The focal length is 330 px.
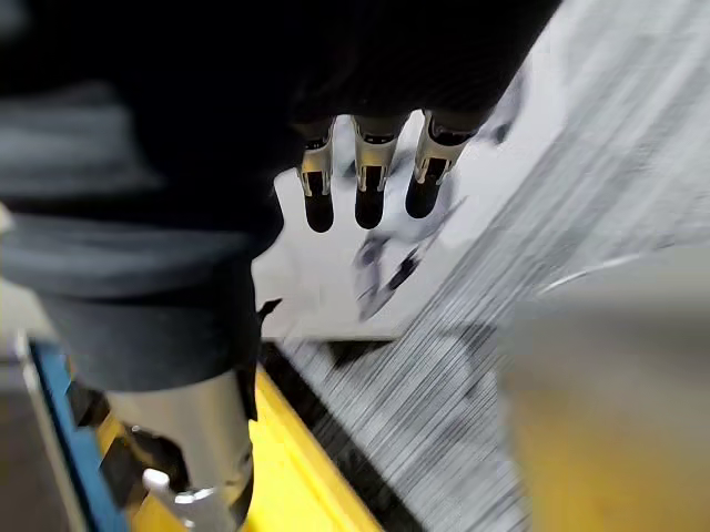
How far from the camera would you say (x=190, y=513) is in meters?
0.072

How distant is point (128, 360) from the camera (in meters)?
0.052

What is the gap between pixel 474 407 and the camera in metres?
0.534

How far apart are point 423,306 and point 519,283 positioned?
0.156 meters

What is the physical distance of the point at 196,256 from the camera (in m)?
0.050

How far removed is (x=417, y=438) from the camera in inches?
22.65

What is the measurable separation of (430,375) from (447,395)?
0.133ft

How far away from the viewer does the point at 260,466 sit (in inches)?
19.56

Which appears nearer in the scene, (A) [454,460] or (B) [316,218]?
(B) [316,218]

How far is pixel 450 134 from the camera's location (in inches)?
4.04

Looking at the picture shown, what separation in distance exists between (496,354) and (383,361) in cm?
19.6

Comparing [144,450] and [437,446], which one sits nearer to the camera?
[144,450]

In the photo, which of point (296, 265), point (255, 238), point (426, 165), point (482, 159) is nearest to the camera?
point (255, 238)

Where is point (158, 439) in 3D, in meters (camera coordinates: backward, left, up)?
(-0.062, 0.035, -0.029)

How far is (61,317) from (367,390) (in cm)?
62.2

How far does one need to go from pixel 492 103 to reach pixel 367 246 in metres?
0.252

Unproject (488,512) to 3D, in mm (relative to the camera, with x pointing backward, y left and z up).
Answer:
(-509, -218, -354)

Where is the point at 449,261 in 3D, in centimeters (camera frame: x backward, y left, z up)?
(-53.4, -16.6, 3.2)

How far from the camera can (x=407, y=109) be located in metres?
0.068

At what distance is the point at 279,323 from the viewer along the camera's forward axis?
1.013 ft

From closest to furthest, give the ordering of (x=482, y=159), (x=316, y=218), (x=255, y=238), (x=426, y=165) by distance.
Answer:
(x=255, y=238) < (x=426, y=165) < (x=316, y=218) < (x=482, y=159)

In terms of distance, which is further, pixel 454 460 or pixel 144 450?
pixel 454 460

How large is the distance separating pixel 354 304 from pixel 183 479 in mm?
324
